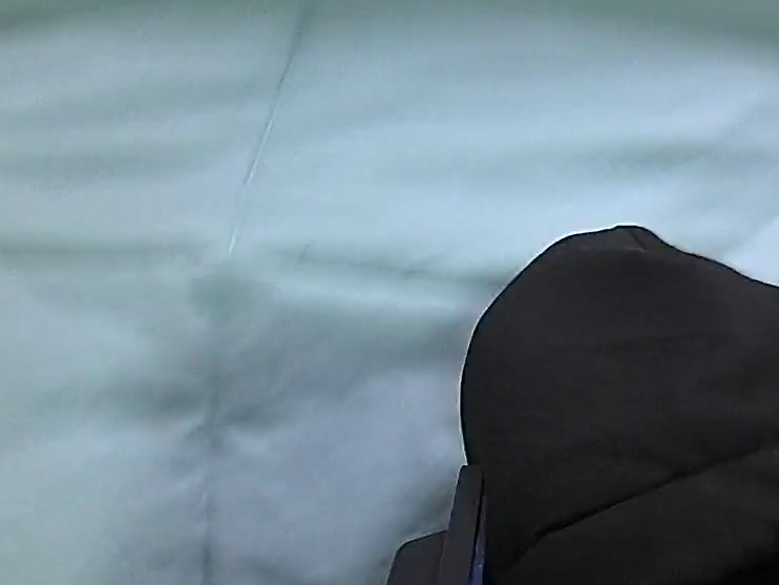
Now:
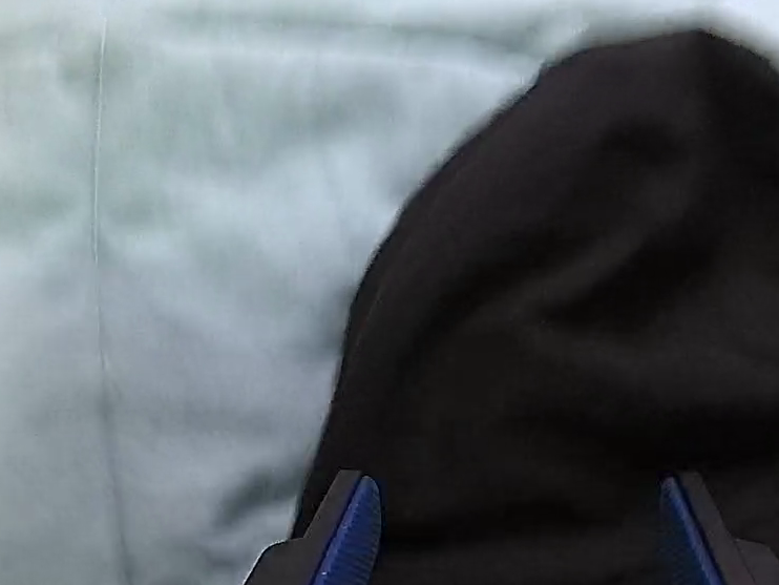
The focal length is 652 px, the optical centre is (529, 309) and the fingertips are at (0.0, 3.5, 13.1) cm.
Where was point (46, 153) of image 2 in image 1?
[175, 359]
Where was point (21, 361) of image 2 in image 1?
[147, 513]
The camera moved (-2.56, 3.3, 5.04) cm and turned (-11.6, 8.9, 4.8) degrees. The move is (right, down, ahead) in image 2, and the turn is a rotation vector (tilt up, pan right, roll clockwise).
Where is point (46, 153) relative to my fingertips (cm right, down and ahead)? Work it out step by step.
Same point in image 1: (175, 359)
Lens distortion: too large to triangulate
Depth by eye ≈ 15.1 cm
Right of the camera ≈ -14.4 cm
Down from the camera ≈ -4.6 cm
Offset = (right, down, depth) − fingertips = (-14.4, -4.6, 15.1) − (0.0, 3.5, 13.1) = (-14.4, -8.1, 2.0) cm
Between the fingers? no
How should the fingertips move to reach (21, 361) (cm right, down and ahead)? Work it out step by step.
Same point in image 1: (147, 513)
Lens distortion: too large to triangulate
Depth by eye ≈ 13.1 cm
Right of the camera ≈ -13.2 cm
Down from the camera ≈ 1.4 cm
Offset = (right, down, depth) − fingertips = (-13.2, 1.4, 13.1) − (0.0, 3.5, 13.1) = (-13.2, -2.1, 0.0) cm
Between the fingers? no
